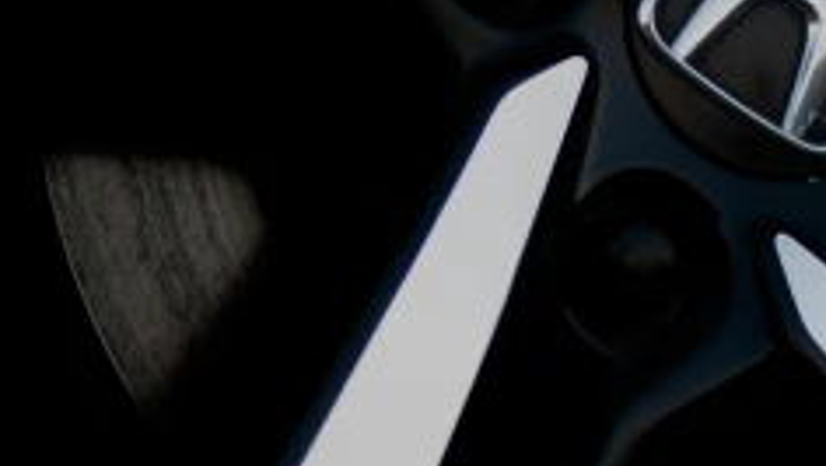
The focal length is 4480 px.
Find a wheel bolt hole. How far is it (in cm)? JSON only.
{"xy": [642, 264], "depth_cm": 88.8}
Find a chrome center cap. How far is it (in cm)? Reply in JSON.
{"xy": [782, 22], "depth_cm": 88.5}
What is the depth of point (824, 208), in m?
0.897
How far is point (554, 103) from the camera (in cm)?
87.1
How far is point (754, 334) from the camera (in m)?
0.893
